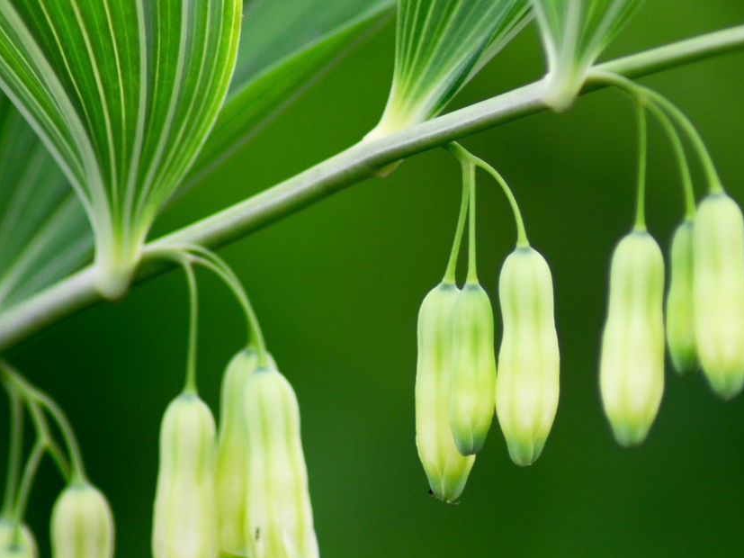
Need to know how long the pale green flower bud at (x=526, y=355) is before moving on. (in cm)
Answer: 1.7
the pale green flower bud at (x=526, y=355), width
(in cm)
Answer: 0.4
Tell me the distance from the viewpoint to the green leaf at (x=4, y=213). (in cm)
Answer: 16.9
